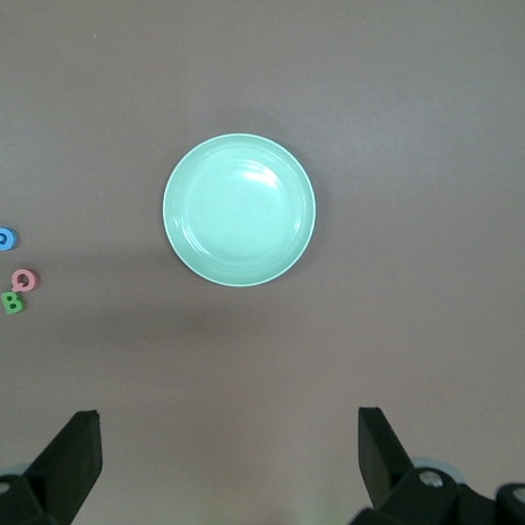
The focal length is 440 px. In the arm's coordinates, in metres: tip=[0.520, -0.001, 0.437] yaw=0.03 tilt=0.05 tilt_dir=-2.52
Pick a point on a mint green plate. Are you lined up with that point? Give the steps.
Mint green plate: at (239, 204)
Where the gripper would land: (260, 255)
Offset right in the image ≈ -0.028 m
Offset up in the image ≈ 0.069 m
Image right, in the arm's axes = (cos(yaw), sin(yaw)) = (cos(0.03), sin(0.03)) = (1.000, 0.030)
Image up, in the arm's axes = (-sin(yaw), cos(yaw)) = (-0.030, 1.000)
Move = offset right · image right + offset up · image up = -0.028 · (1.000, 0.030) + 0.069 · (-0.030, 1.000) = (-0.030, 0.068) m
Goal = tip + move = (0.520, -0.001) + (-0.030, 0.068) = (0.490, 0.067) m
Distance to move = √((-0.030)² + 0.068²) = 0.074 m
Lined up (within 0.02 m)? 0.074 ≥ 0.02, so no
